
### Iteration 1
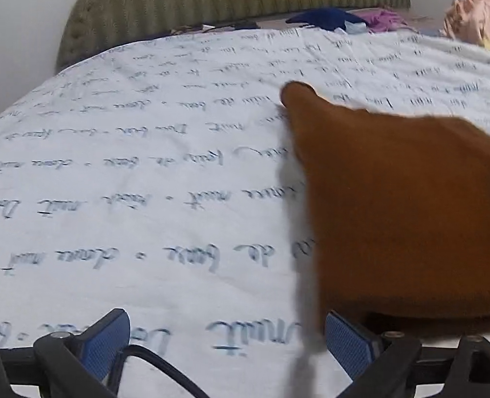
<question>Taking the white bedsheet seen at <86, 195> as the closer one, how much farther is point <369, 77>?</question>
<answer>235mm</answer>
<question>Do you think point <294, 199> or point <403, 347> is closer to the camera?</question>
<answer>Point <403, 347></answer>
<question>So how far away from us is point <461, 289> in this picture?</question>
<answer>161mm</answer>
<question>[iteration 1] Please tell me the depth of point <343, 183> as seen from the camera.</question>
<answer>231mm</answer>

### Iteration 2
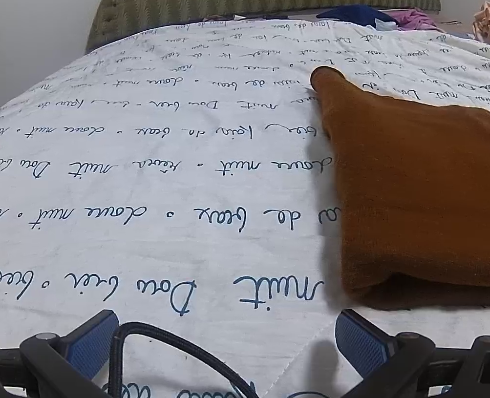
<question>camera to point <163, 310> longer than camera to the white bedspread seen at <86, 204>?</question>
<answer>No</answer>
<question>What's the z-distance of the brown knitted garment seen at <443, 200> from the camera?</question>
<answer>202mm</answer>
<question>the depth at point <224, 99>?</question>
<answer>420mm</answer>
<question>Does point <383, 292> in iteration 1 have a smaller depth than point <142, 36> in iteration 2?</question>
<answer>Yes</answer>
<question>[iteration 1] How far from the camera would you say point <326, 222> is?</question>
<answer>206mm</answer>
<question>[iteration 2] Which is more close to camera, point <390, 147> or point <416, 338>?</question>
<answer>Point <416, 338></answer>
